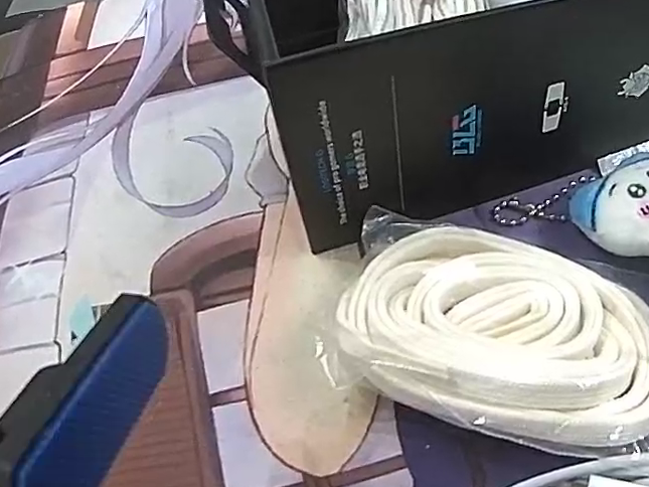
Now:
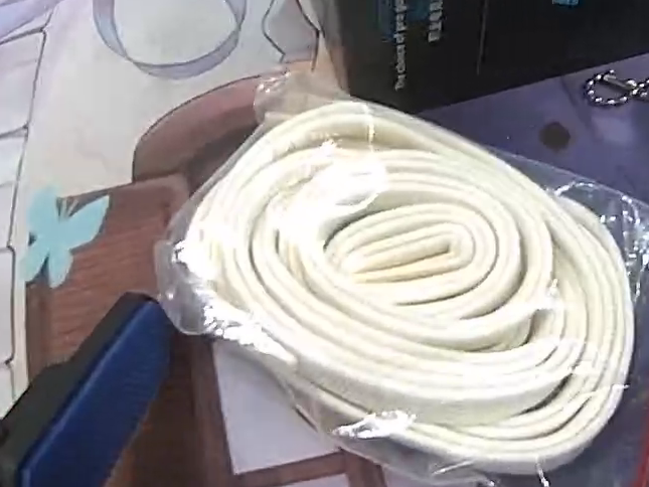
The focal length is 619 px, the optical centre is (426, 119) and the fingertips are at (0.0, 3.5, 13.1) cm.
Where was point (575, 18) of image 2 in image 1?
[477, 162]
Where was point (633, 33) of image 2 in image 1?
[532, 167]
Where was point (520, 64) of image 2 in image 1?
[438, 200]
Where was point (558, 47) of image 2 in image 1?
[467, 185]
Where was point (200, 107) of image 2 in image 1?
[200, 239]
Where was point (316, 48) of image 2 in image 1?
[287, 193]
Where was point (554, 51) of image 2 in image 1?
[464, 188]
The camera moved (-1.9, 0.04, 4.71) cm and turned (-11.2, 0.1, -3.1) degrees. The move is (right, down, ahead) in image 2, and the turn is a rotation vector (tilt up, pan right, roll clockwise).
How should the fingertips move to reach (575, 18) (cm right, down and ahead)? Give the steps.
Same point in image 1: (477, 162)
Lens distortion: small
Corrected for the turn = (477, 162) rotated by (11.2, -0.1, 3.1) degrees = (477, 43)
Parallax in x = 477 - 575 = -98 px
Pixels from centre = 477 - 426 = 51 px
Depth = (focal length * move right - pixels from centre * move ahead) / parallax = (619 * (-1.9) - 51 * 4.71) / (-98) = (-1176.1 - 240.21) / (-98) = -1416.31 / (-98) = 14.5 cm
Right of the camera = (x - centre x) * depth / focal length = (575 - 426) * 14.5 / 619 = 3.5 cm
Down from the camera = (y - centre y) * depth / focal length = (18 - 119) * 14.5 / 619 = -2.4 cm
Offset = (right, down, depth) - fingertips = (3.5, -2.4, 14.5) - (0.0, 3.5, 13.1) = (3.5, -5.9, 1.4) cm
Between the fingers? no
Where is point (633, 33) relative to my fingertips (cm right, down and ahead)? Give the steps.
Same point in image 1: (532, 167)
Lens distortion: too large to triangulate
Estimated depth ~ 15.2 cm
Right of the camera ~ 5.3 cm
Down from the camera ~ -2.2 cm
Offset = (right, down, depth) - fingertips = (5.3, -2.2, 15.2) - (0.0, 3.5, 13.1) = (5.3, -5.7, 2.1) cm
Between the fingers? no
